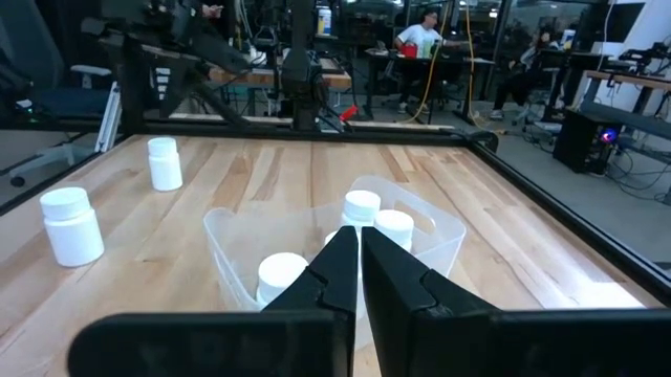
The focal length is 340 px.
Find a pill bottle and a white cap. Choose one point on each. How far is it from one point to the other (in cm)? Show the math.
Pill bottle: pixel (394, 223), depth ≈ 30.2 cm
White cap: pixel (64, 202), depth ≈ 31.7 cm
Gap in the image plane ≈ 30.5 cm
Depth gap = 31.7 - 30.2 = 1.5 cm
Distance = √(gap in the image plane² + depth gap²) = √(30.5² + 1.5²) = 30.5 cm
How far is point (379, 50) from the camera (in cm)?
384.4
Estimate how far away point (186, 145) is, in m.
0.68
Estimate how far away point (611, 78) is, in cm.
322.4
